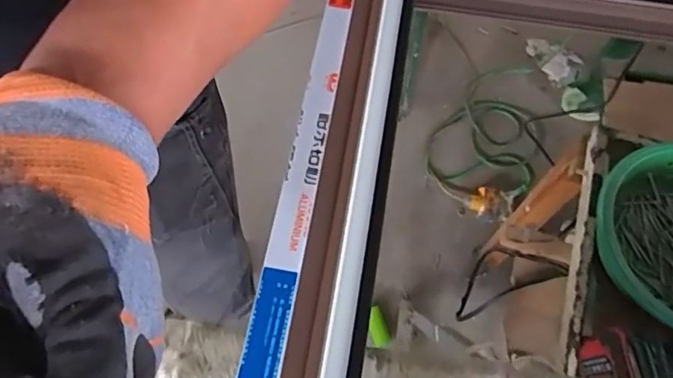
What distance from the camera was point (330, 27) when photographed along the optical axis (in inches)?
17.13

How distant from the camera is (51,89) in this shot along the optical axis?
0.18 metres

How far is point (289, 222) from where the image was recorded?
362 mm

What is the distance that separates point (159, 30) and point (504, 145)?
1331mm

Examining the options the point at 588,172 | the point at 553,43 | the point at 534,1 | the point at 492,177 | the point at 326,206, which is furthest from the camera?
the point at 553,43

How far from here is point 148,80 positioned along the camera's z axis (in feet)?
0.68

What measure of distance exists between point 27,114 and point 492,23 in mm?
1653

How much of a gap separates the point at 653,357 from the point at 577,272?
125 millimetres

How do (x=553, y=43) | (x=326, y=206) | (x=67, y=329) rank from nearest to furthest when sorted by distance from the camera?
(x=67, y=329) < (x=326, y=206) < (x=553, y=43)

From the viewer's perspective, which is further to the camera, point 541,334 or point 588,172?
point 541,334

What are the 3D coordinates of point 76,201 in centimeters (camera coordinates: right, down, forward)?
(-8.2, 0.4, 16.3)

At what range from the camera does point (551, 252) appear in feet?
3.30

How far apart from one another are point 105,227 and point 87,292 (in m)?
0.02

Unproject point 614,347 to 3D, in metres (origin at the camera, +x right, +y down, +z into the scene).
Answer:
(0.287, 0.165, 0.544)

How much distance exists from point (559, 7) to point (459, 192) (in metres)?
0.88

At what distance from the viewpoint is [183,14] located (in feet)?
0.76

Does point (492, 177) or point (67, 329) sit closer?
point (67, 329)

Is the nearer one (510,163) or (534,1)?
(534,1)

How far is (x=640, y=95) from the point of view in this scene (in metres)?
1.54

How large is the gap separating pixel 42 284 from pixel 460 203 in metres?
1.27

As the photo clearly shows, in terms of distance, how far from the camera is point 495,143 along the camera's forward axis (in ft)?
4.72

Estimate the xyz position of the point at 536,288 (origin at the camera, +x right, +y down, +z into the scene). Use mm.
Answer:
(376, 189, 996)

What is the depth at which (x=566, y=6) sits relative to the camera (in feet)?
1.68
